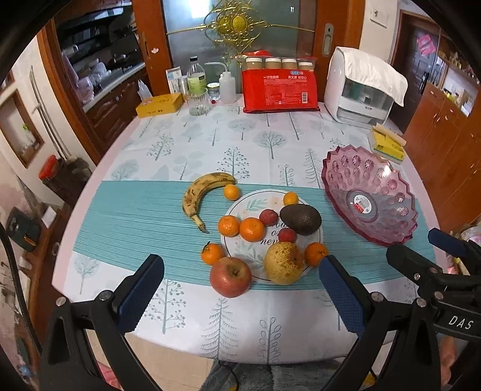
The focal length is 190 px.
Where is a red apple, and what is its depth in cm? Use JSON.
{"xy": [230, 277], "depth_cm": 25.5}
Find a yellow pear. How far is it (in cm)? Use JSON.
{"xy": [283, 263], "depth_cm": 26.2}
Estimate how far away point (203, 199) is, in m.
0.40
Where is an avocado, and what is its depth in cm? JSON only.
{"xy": [299, 218], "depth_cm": 31.8}
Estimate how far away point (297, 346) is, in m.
0.23
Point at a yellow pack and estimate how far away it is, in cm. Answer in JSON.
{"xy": [386, 144], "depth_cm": 44.2}
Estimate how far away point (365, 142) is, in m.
0.52
